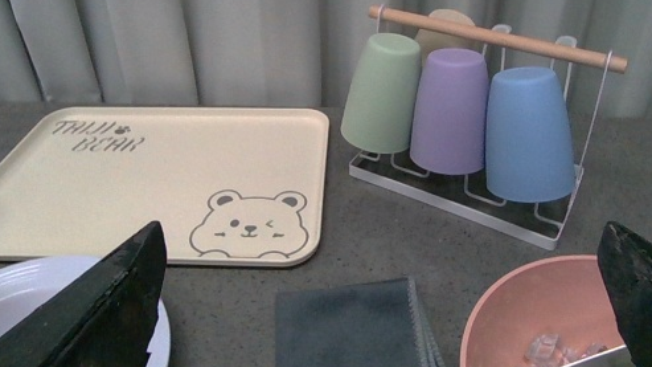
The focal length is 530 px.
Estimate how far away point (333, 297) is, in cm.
43.5
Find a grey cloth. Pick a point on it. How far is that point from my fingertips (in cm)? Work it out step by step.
Where the fingertips would meet: pixel (370, 235), depth: about 10.0 cm
Grey cloth: pixel (359, 361), depth: about 39.0 cm
Ahead = object depth - fingertip depth = 39.0 - 10.0 = 29.0 cm
Right of the fingertips: about 1.5 cm
Down from the fingertips: about 15.9 cm
Distance = sqrt(ahead^2 + right^2 + down^2) = sqrt(29.0^2 + 1.5^2 + 15.9^2) = 33.1 cm
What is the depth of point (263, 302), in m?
0.45
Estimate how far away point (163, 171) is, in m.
0.61
